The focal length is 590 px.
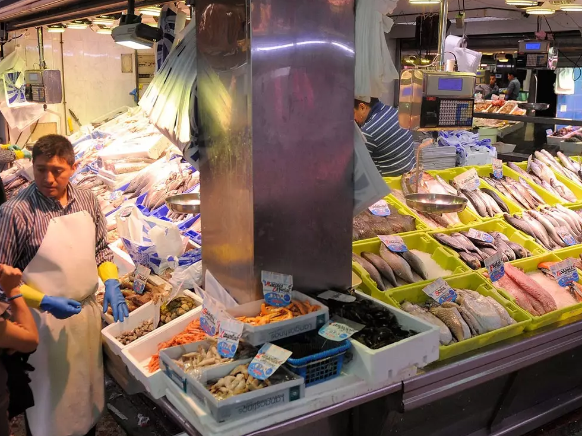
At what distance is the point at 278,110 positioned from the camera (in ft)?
9.36

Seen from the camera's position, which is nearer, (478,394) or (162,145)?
(478,394)

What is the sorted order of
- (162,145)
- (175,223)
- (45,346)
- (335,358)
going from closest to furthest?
1. (335,358)
2. (45,346)
3. (175,223)
4. (162,145)

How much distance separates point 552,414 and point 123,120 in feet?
20.8

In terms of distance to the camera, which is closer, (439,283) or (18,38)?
(439,283)

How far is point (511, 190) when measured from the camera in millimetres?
5395

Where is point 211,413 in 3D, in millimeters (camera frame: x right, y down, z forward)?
(-323, 793, 2454)

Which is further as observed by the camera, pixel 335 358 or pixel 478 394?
pixel 478 394

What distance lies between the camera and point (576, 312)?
3.79 m

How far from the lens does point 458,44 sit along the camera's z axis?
6.44m

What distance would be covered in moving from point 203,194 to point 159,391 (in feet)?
3.55

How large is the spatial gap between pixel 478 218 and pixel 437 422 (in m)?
1.91

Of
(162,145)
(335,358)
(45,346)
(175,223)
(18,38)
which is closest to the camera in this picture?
(335,358)

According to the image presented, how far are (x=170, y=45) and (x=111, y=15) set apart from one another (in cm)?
245

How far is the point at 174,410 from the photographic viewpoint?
264 cm

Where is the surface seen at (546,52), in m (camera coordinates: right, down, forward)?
(4.28, -2.78, 9.78)

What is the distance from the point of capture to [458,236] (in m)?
4.41

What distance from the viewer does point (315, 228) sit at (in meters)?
3.14

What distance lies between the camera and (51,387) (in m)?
3.31

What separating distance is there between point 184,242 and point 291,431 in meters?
1.70

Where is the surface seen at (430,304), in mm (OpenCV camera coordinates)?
(852, 522, 3627)

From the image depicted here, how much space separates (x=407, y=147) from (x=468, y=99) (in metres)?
0.72

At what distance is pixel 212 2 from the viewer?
115 inches
